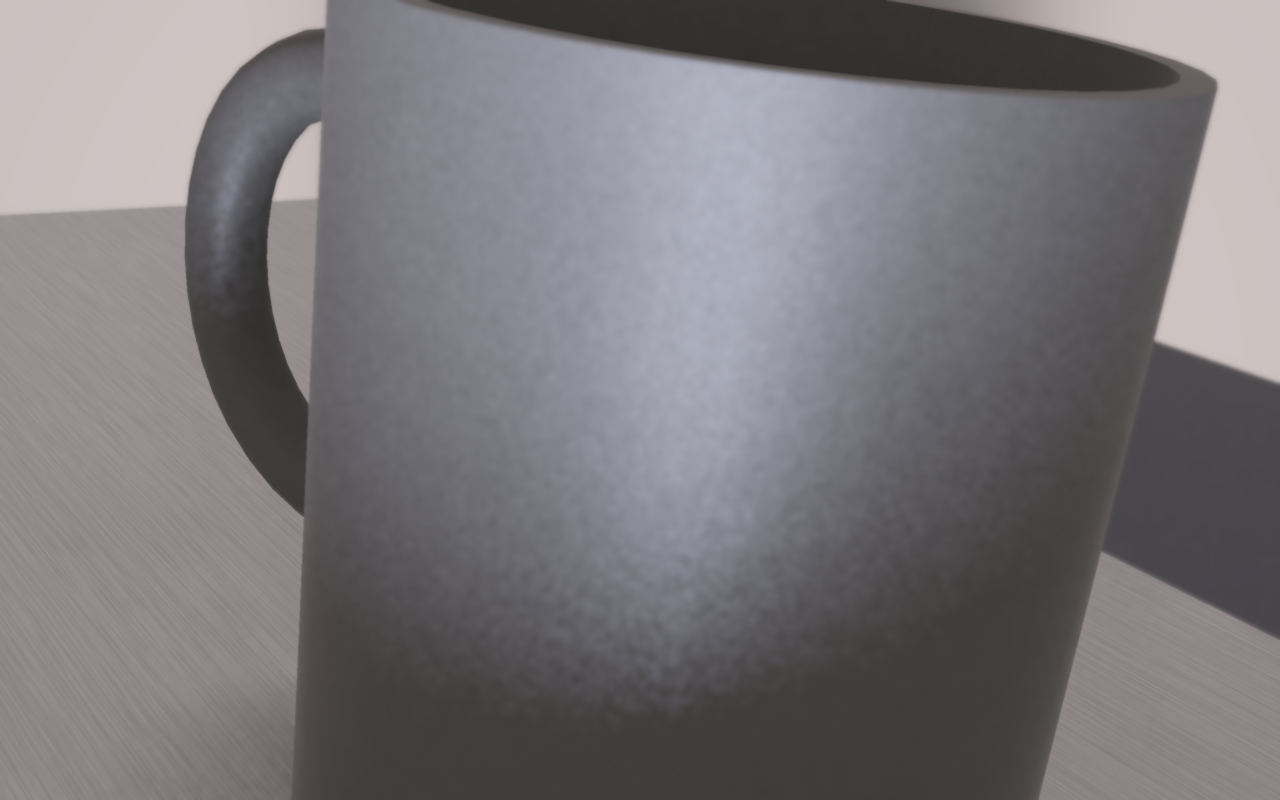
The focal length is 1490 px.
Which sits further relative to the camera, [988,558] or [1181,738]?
[1181,738]

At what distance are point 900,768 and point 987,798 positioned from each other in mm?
13

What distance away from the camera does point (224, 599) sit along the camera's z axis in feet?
0.63

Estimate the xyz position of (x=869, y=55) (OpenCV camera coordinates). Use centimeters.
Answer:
(2.6, -3.8, 16.6)

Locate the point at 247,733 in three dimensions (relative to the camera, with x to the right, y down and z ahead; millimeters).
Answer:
(-44, 37, 166)

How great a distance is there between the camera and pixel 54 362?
263 millimetres

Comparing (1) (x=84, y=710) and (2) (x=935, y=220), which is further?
(1) (x=84, y=710)

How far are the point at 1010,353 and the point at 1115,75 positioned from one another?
0.05 meters

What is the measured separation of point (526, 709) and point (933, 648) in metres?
0.03

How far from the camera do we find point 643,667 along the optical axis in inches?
4.43

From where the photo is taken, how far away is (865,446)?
107 mm

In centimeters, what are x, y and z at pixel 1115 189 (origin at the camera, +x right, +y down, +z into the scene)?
(3.4, -1.5, 10.8)

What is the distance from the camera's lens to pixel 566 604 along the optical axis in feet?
0.37

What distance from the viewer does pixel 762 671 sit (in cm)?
11.2

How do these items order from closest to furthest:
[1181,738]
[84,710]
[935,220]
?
[935,220]
[84,710]
[1181,738]

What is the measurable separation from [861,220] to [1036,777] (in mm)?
63

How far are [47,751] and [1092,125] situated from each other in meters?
0.12

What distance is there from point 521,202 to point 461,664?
0.125 feet

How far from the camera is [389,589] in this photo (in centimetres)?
12.2

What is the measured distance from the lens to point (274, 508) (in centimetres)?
21.9

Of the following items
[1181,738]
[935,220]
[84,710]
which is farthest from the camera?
[1181,738]

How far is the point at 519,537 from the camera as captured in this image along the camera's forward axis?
4.41 inches
